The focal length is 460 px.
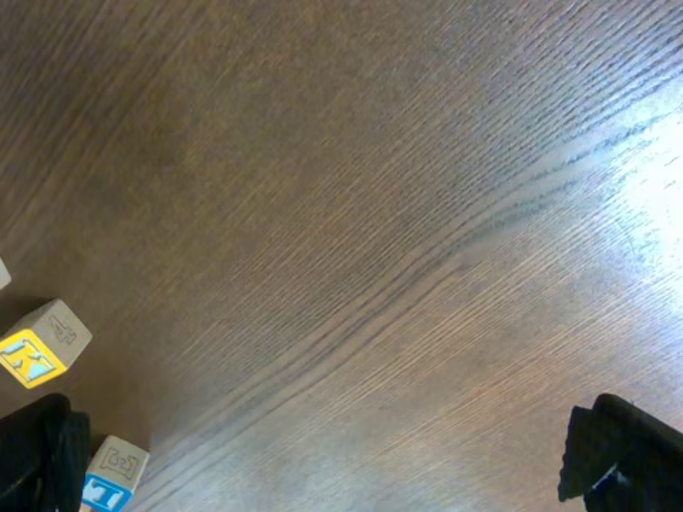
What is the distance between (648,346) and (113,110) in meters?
0.304

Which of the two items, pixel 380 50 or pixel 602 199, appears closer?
pixel 380 50

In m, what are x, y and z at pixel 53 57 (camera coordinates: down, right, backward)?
(-0.088, -0.127, -0.192)

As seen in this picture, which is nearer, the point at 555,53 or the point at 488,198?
the point at 555,53

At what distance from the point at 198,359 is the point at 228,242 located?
0.259 ft

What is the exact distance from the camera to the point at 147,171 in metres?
0.216

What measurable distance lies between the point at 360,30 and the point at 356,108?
3.2 cm

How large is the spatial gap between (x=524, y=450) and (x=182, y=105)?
28.5 centimetres

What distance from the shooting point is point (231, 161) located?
215 mm

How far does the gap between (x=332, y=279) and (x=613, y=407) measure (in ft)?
0.554

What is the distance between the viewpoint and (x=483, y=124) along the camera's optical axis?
0.212 meters

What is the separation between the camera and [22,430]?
6.9cm

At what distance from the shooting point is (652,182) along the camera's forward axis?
0.226m

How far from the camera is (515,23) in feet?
0.638

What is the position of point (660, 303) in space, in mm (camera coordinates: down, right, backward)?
(25, 167, -256)

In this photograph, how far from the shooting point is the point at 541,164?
220 millimetres

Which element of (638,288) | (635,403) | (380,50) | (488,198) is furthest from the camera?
(635,403)

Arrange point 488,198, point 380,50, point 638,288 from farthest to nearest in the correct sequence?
point 638,288
point 488,198
point 380,50

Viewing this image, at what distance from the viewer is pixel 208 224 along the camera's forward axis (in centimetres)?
22.9

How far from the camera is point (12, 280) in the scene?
0.240 metres

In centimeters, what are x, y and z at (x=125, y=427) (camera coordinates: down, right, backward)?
(11.1, -14.0, -28.8)

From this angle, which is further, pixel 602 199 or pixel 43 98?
pixel 602 199

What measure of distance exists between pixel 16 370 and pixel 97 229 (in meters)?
0.087
